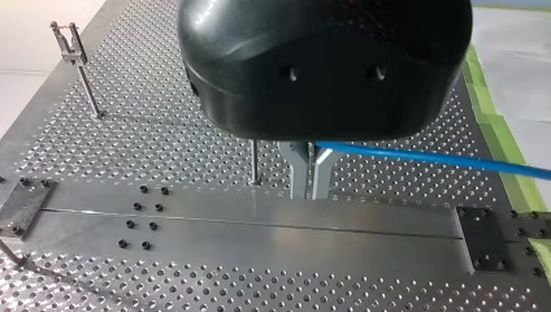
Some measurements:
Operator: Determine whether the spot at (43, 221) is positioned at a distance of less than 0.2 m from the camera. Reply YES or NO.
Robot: NO
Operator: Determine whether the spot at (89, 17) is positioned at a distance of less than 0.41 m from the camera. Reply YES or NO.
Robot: NO
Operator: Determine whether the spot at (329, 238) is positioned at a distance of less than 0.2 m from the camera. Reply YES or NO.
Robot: NO
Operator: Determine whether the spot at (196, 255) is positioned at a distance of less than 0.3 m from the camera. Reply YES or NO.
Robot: NO
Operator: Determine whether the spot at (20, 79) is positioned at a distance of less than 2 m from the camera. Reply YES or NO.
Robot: YES
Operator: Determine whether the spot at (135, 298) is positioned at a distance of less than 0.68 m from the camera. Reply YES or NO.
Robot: YES
